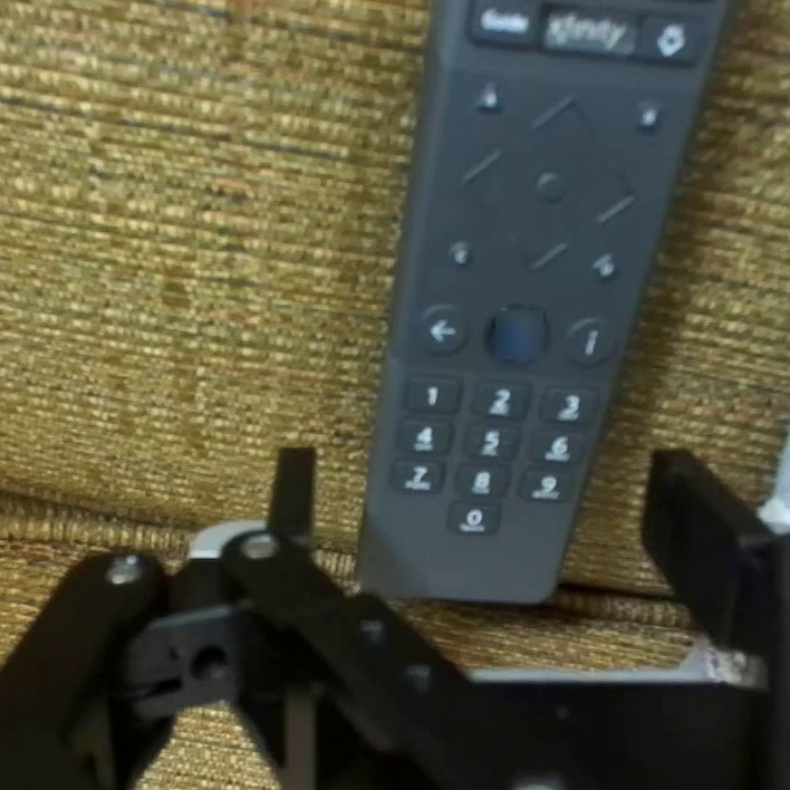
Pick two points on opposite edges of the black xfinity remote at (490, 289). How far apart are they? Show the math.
Real span ~ 4.3 cm
Endpoints: (396, 276), (636, 310)
Span in pixels = sqrt((636 - 396)**2 + (310 - 276)**2) = 242 px
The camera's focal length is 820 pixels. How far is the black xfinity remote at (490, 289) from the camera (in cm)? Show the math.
Distance from the camera = focal length * real span / span in pixels = 820 * 4.3 / 242 = 14.6 cm
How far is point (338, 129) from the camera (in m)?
0.147
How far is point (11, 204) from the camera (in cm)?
15.8
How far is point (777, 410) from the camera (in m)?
0.175
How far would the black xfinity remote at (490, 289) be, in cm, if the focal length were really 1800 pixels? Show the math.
Distance from the camera = focal length * real span / span in pixels = 1800 * 4.3 / 242 = 32.0 cm
